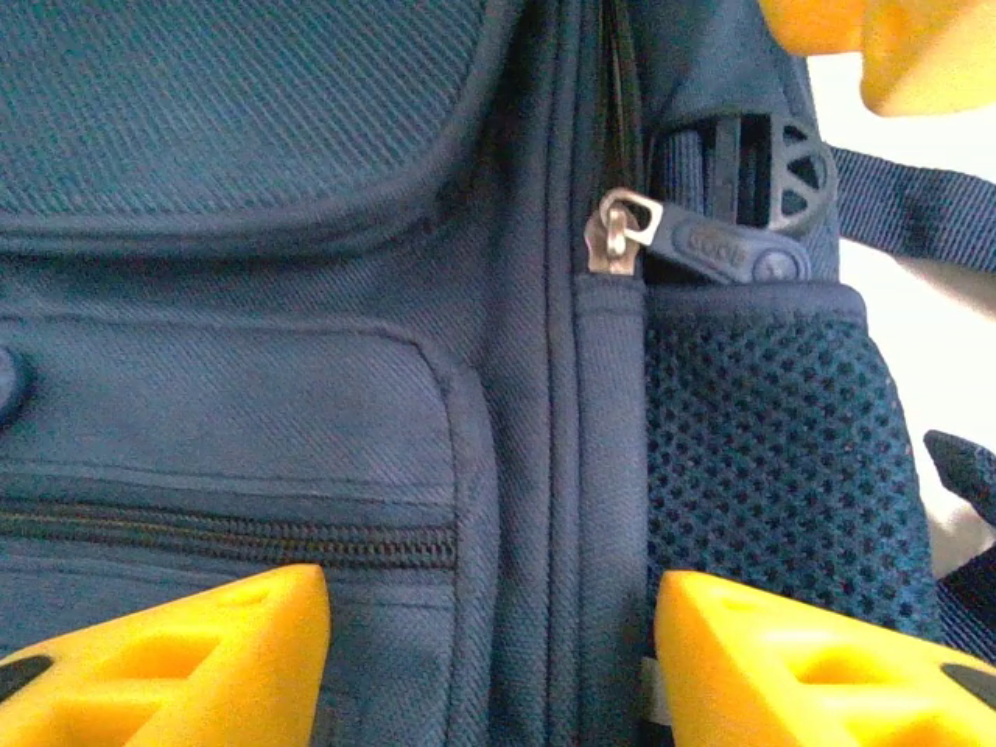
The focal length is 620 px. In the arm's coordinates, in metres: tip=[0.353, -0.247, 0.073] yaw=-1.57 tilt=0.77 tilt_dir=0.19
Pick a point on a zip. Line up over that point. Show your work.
Zip: at (226, 537)
Where the gripper would land: (496, 601)
Error right in the picture ≈ -0.048 m
Error up in the picture ≈ 0.010 m
Picture right, in the arm's axes = (cos(yaw), sin(yaw)) = (cos(-1.57), sin(-1.57)) = (0.001, -1.000)
Picture up, in the arm's axes = (-sin(yaw), cos(yaw)) = (1.000, 0.001)
Move = error right × picture right + error up × picture up = -0.048 × (0.001, -1.000) + 0.010 × (1.000, 0.001) = (0.010, 0.048) m
Goal = tip + move = (0.353, -0.247) + (0.010, 0.048) = (0.363, -0.199) m
Length of the move = √(0.010² + 0.048²) = 0.049 m
Already lined up (within 0.02 m)? 0.049 ≥ 0.02, so no
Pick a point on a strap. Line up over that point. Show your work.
Strap: at (928, 213)
Where the gripper would land: (496, 601)
Error right in the picture ≈ 0.102 m
Error up in the picture ≈ 0.092 m
Picture right, in the arm's axes = (cos(yaw), sin(yaw)) = (cos(-1.57), sin(-1.57)) = (0.001, -1.000)
Picture up, in the arm's axes = (-sin(yaw), cos(yaw)) = (1.000, 0.001)
Move = error right × picture right + error up × picture up = 0.102 × (0.001, -1.000) + 0.092 × (1.000, 0.001) = (0.092, -0.102) m
Goal = tip + move = (0.353, -0.247) + (0.092, -0.102) = (0.445, -0.349) m
Length of the move = √(0.092² + (-0.102)²) = 0.137 m
Already lined up (within 0.02 m)? 0.137 ≥ 0.02, so no
